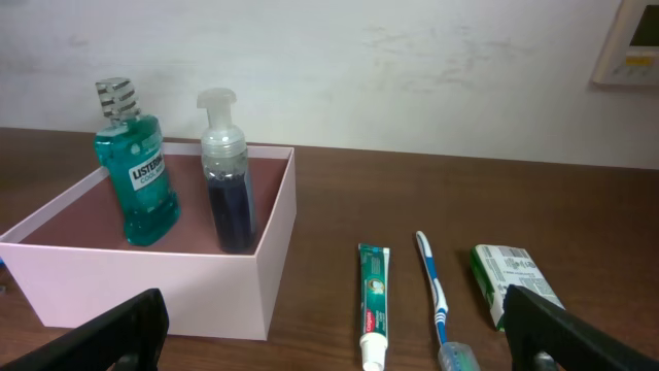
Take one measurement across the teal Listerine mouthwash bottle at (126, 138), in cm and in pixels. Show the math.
True size: about 17.7 cm
Edges: (112, 79), (153, 243)
Size in the image = sqrt((153 - 112)^2 + (243 - 79)^2) = 169 px
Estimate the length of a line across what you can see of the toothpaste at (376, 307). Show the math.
True size: about 2.2 cm
Edges: (360, 307), (386, 307)
Size in the image = 386 - 360 = 26 px
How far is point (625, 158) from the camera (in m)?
0.576
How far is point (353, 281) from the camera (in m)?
0.337
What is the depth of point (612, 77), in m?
0.508
